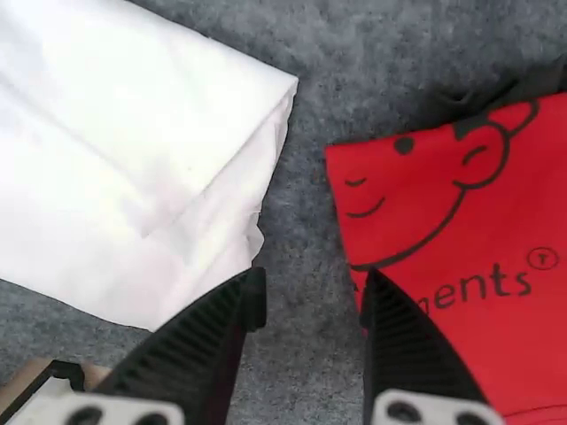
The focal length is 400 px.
<question>what depth is the red shirt at (461,283) at
(in inches) Number only.</question>
<answer>7.1</answer>
<question>What's the depth of the spot at (360,48) in this frame in inches? Number only.</question>
<answer>6.9</answer>
<question>So how far away from us is the spot at (111,178) in this picture in inches? Number only.</question>
<answer>7.0</answer>
<question>Compared with the spot at (550,287), is the spot at (221,354) closer to the camera? True or false?</question>
<answer>True.</answer>
<question>Quick one: how much further out is the spot at (535,204) than the spot at (479,397) in inches? Number only.</question>
<answer>3.3</answer>
